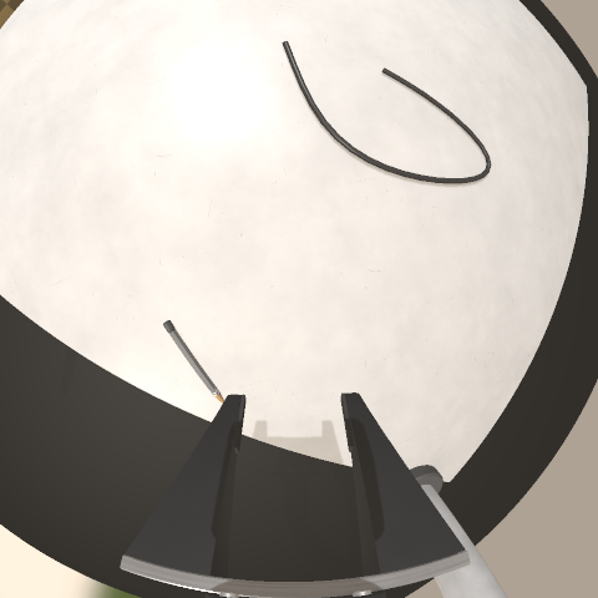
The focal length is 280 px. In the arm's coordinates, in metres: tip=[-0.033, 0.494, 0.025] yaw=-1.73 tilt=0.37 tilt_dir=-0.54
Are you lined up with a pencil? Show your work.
Pencil: pixel (192, 360)
Where the gripper would land: (274, 334)
Error right in the picture ≈ -0.067 m
Error up in the picture ≈ -0.017 m
Picture right, in the arm's axes = (cos(yaw), sin(yaw)) = (cos(-1.73), sin(-1.73)) = (-0.159, -0.987)
Picture up, in the arm's axes = (-sin(yaw), cos(yaw)) = (0.987, -0.159)
Move = error right × picture right + error up × picture up = -0.067 × (-0.159, -0.987) + (-0.017) × (0.987, -0.159) = (-0.006, 0.069) m
Goal = tip + move = (-0.033, 0.494) + (-0.006, 0.069) = (-0.039, 0.563) m
Distance to move = √((-0.006)² + 0.069²) = 0.069 m
Lined up (within 0.02 m)? 0.069 ≥ 0.02, so no
